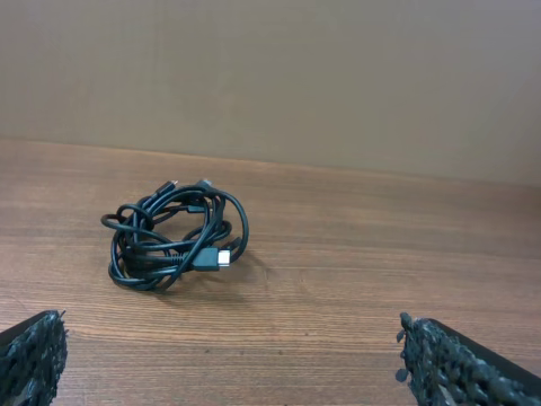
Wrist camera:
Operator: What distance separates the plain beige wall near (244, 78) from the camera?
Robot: 22.2 inches.
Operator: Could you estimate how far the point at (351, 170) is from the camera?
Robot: 25.8 inches.
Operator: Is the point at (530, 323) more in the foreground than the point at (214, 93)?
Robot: Yes.
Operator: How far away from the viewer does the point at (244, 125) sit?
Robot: 23.7 inches.
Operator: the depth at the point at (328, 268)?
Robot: 15.9 inches.
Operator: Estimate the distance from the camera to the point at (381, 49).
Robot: 22.5 inches.
